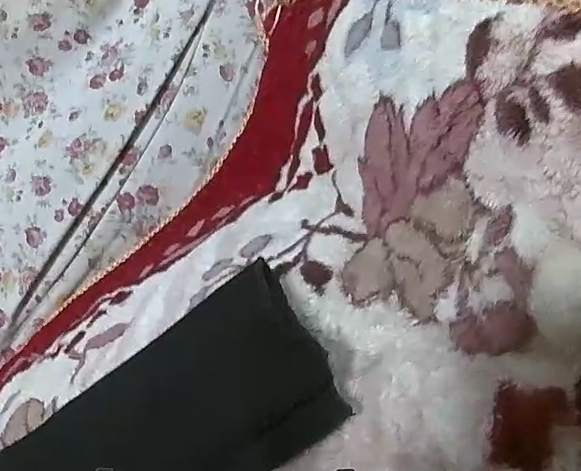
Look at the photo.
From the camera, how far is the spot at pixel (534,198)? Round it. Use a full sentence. Relative to the camera, the spot at pixel (534,198) sits at a depth of 15 centimetres.
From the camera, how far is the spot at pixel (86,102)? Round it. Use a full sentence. Relative to the camera, the spot at pixel (86,102) sits at a depth of 50 centimetres.
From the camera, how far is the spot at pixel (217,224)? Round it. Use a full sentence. Relative to the camera, the spot at pixel (217,224) sits at a depth of 41 centimetres.
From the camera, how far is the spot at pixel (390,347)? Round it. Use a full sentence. Relative to the camera, the spot at pixel (390,347) sits at a depth of 20 centimetres.
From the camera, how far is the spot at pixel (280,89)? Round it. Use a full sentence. Relative to the camera, the spot at pixel (280,89) sits at a depth of 42 centimetres.
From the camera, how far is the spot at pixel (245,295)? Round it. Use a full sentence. Relative to the camera, the spot at pixel (245,295) sits at a depth of 24 centimetres.
